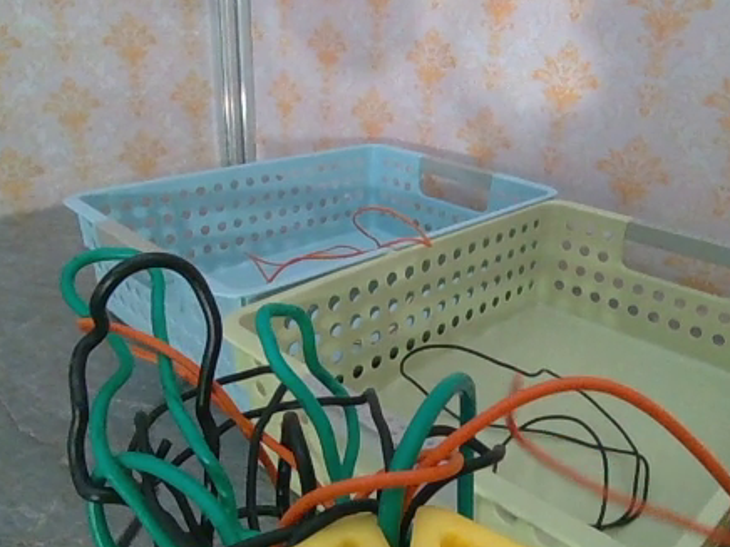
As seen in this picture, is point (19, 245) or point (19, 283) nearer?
point (19, 283)

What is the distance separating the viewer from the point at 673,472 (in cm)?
31.8

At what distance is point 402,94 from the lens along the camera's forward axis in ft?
2.146

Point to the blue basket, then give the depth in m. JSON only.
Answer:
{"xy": [196, 221], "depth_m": 0.517}

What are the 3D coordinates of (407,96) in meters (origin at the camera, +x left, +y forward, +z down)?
(-0.043, 0.650, -0.174)

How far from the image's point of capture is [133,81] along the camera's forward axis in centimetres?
74.0

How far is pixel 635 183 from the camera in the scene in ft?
1.664

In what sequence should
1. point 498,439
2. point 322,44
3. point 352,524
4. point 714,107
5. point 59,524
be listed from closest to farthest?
point 352,524 → point 59,524 → point 498,439 → point 714,107 → point 322,44

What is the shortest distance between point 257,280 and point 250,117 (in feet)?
1.204

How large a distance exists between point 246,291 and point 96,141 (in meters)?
0.498

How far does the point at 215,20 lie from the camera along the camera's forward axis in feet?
2.549

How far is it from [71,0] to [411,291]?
1.674ft

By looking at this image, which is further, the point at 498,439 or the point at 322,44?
the point at 322,44

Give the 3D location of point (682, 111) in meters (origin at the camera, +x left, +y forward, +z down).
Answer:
(-0.232, 0.468, -0.119)

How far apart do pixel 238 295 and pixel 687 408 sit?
26.4 cm

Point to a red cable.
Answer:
(347, 246)

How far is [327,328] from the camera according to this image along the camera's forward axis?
0.345 meters

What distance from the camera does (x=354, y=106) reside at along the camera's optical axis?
0.706 m

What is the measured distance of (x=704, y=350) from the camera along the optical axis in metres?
0.414
